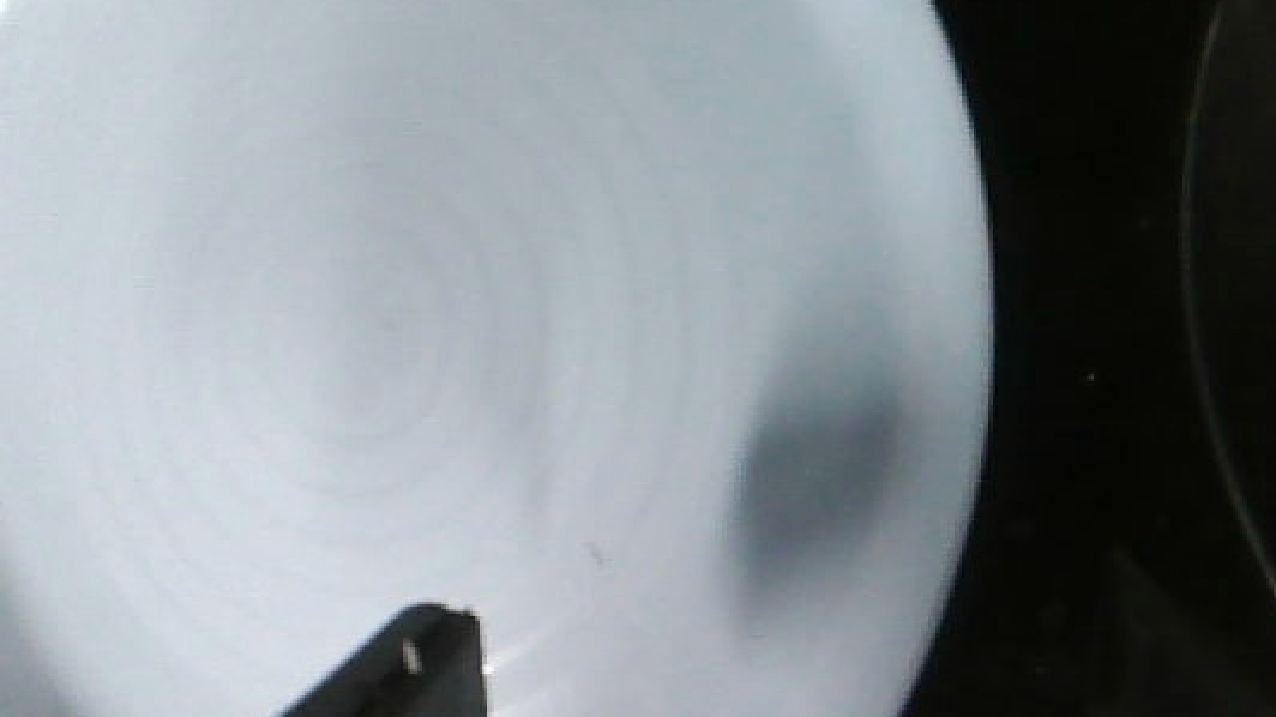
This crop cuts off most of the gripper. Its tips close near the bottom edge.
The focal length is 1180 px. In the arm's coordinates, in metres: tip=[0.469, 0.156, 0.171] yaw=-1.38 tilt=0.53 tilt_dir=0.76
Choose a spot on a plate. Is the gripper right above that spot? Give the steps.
Plate: pixel (492, 243)
Where the gripper would land: (847, 645)
Gap right in the image ≈ -0.048 m
Gap up in the image ≈ 0.052 m
Image right, in the arm's axes = (cos(yaw), sin(yaw)) = (cos(-1.38), sin(-1.38)) = (0.190, -0.982)
Image up, in the arm's axes = (-sin(yaw), cos(yaw)) = (0.982, 0.190)
Move = gap right · image right + gap up · image up = -0.048 · (0.190, -0.982) + 0.052 · (0.982, 0.190) = (0.042, 0.057) m
Target = tip + move = (0.469, 0.156) + (0.042, 0.057) = (0.511, 0.213) m
Length of the move = √(0.042² + 0.057²) = 0.071 m
Lined up (within 0.02 m)? 0.071 ≥ 0.02, so no
